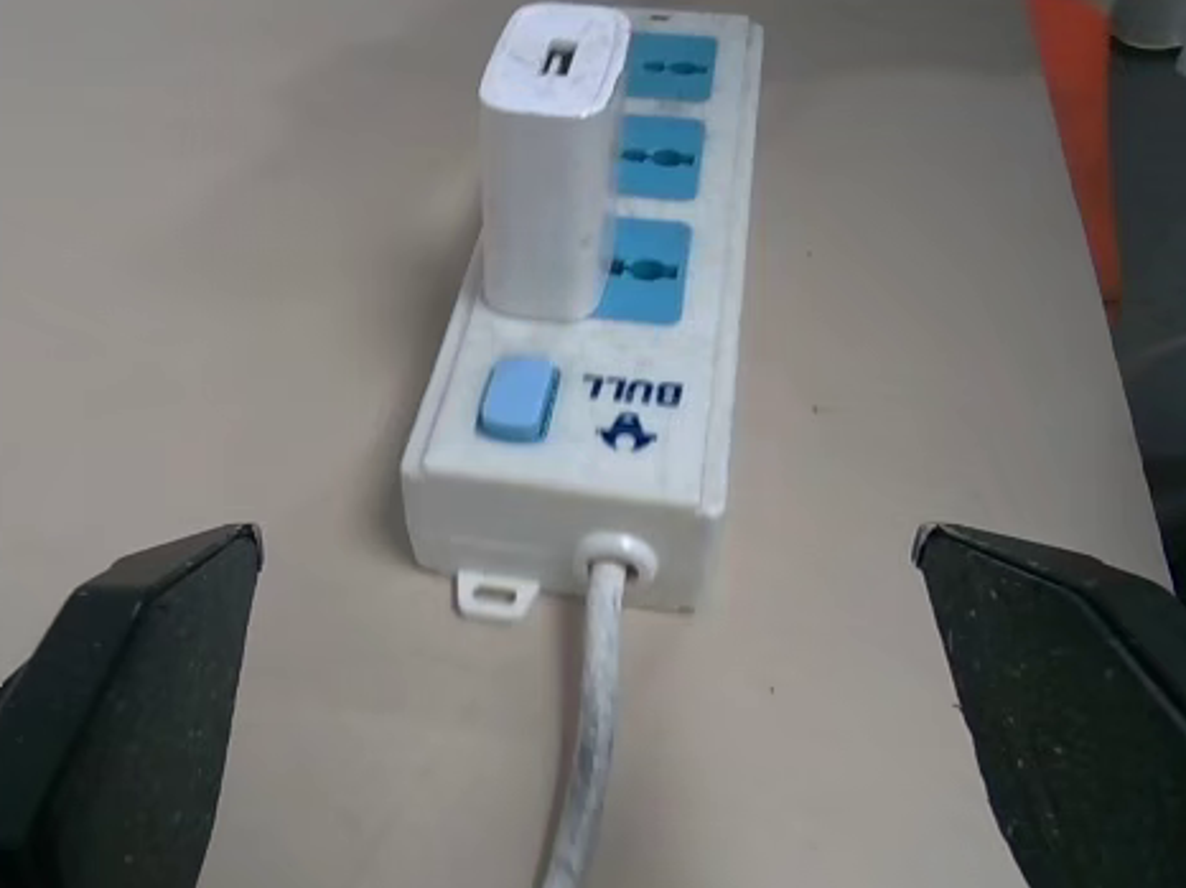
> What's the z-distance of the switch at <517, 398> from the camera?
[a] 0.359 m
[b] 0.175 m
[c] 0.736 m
b
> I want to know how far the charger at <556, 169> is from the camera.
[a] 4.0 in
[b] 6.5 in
b
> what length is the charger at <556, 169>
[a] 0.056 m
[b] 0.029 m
a
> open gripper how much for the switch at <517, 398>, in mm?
13 mm
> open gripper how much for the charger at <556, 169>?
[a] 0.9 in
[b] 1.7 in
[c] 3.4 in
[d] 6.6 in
a
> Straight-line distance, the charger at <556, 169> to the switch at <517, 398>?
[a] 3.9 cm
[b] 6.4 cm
a
